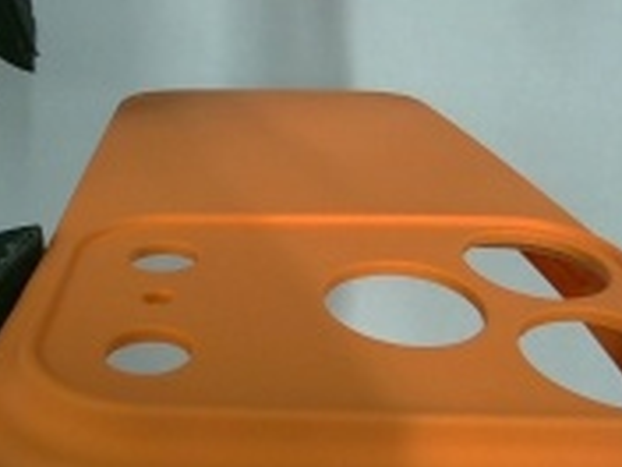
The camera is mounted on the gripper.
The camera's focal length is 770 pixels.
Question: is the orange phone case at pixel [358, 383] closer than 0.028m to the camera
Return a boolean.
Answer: False

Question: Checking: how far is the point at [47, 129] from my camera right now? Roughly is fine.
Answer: 0.23m.

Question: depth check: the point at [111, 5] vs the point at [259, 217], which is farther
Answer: The point at [111, 5].

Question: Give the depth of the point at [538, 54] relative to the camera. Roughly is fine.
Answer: 0.25m.

